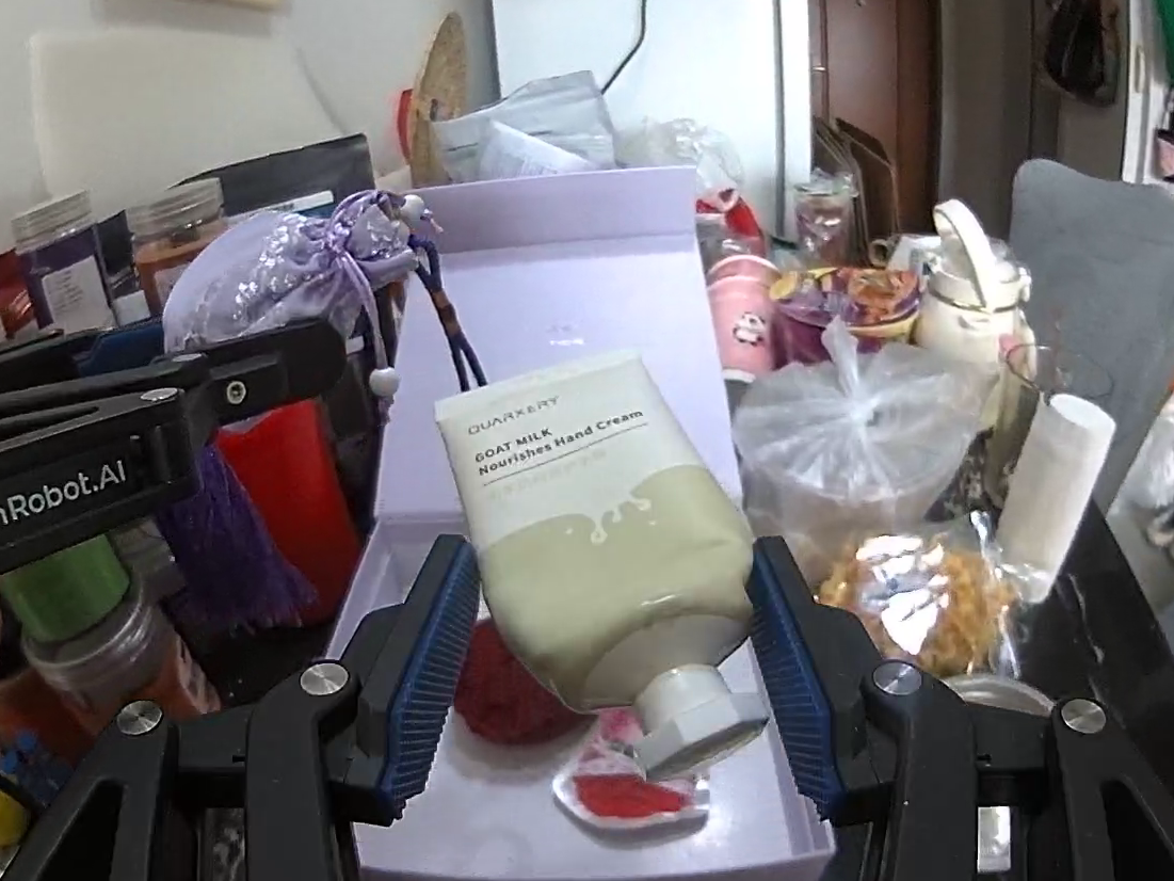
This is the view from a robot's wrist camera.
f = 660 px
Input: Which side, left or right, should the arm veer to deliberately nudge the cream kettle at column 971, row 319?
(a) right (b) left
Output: (a) right
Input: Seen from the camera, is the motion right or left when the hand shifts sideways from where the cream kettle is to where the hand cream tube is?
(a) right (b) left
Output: (b) left
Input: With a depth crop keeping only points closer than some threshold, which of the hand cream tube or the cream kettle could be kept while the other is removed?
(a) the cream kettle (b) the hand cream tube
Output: (b) the hand cream tube
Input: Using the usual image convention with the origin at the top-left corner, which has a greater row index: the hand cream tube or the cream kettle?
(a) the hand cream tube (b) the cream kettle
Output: (a) the hand cream tube
